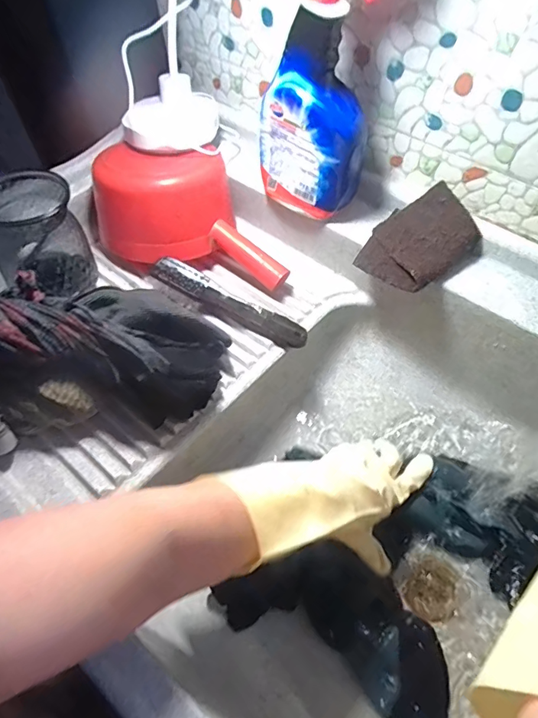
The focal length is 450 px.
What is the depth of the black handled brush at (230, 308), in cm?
53.9
